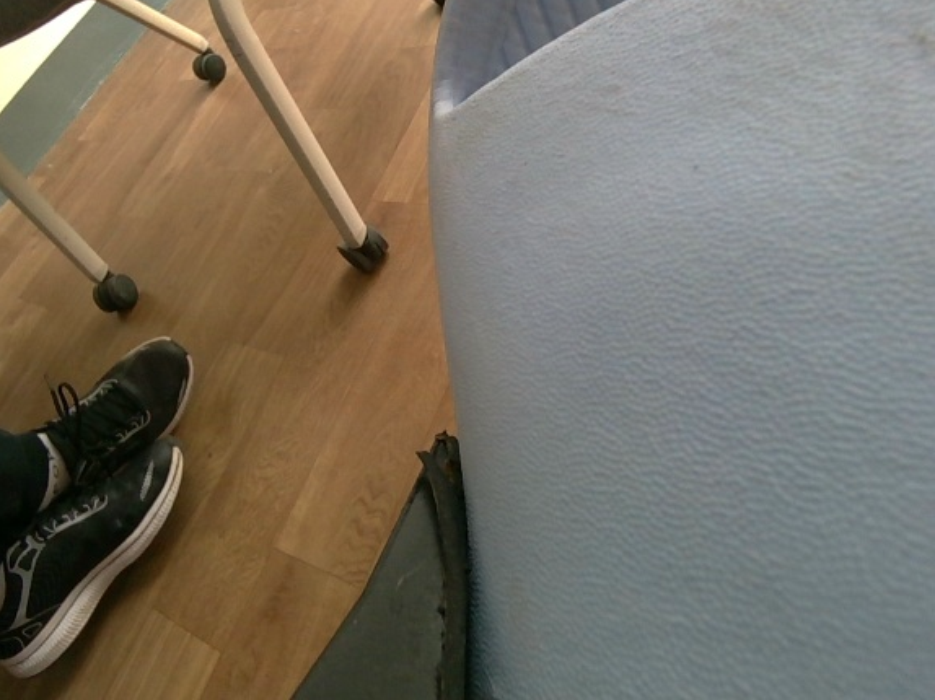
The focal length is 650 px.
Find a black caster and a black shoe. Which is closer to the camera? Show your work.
Black caster: at (368, 256), depth ≈ 74.7 cm
Black shoe: at (96, 529), depth ≈ 62.2 cm
Compare the depths: 62.2 < 74.7
Closer: black shoe
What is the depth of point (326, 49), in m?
1.11
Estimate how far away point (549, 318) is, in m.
0.07
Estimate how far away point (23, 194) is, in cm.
75.1
